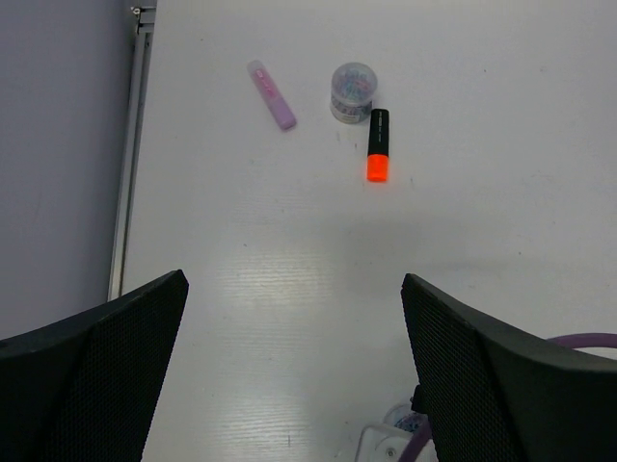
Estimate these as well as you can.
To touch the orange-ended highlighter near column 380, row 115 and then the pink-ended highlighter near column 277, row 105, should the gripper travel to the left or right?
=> left
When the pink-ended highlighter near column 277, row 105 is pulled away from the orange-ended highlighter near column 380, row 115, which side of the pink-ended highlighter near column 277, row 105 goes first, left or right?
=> left
